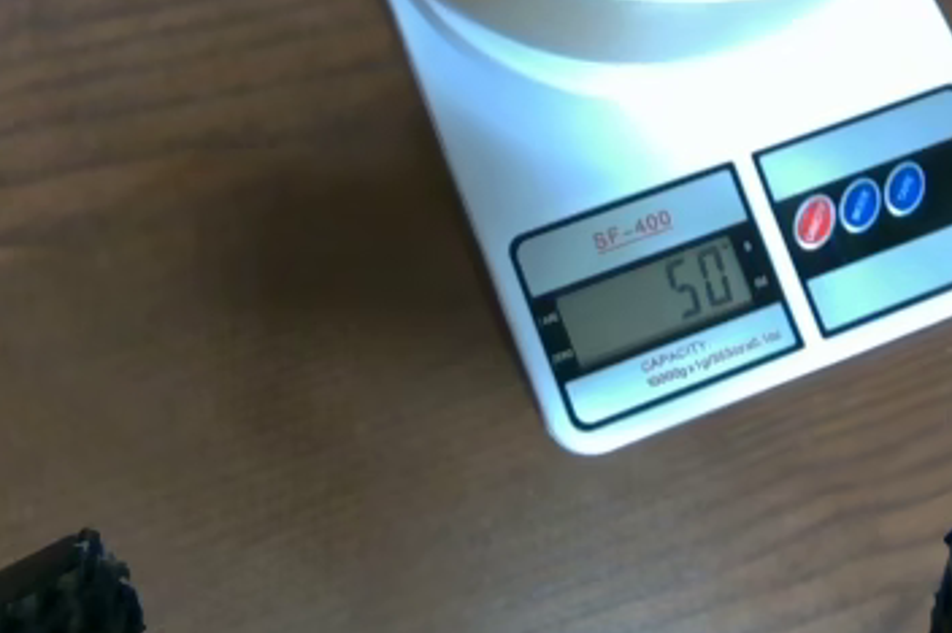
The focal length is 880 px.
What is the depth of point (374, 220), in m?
0.26
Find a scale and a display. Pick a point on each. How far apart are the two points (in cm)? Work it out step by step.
Scale: at (745, 206), depth ≈ 24.4 cm
Display: at (680, 290), depth ≈ 24.0 cm
Gap in the image plane ≈ 3.0 cm
Depth gap = 24.4 − 24.0 = 0.4 cm
Distance = √(gap in the image plane² + depth gap²) = √(3.0² + 0.4²) = 3.0 cm
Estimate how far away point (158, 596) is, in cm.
23.2
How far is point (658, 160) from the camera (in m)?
0.24
